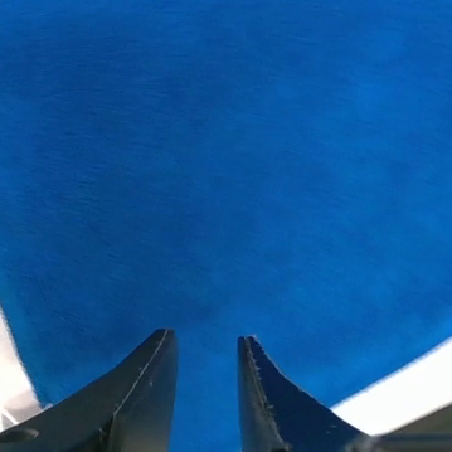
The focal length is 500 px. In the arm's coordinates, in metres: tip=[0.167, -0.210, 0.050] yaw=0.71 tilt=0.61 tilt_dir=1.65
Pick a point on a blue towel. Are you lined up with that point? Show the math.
Blue towel: pixel (334, 169)
Going straight down, the gripper lands at: (171, 299)
Gap right in the image ~ 0.062 m
Gap up in the image ~ 0.043 m
Image right, in the arm's axes = (cos(yaw), sin(yaw)) = (cos(0.71), sin(0.71)) = (0.758, 0.652)
Image up, in the arm's axes = (-sin(yaw), cos(yaw)) = (-0.652, 0.758)
Move = gap right * image right + gap up * image up = 0.062 * (0.758, 0.652) + 0.043 * (-0.652, 0.758) = (0.019, 0.073) m
Target = tip + move = (0.167, -0.210) + (0.019, 0.073) = (0.186, -0.137) m
Length of the move = sqrt(0.019**2 + 0.073**2) = 0.075 m
Lined up (within 0.02 m)? 0.075 >= 0.02, so no
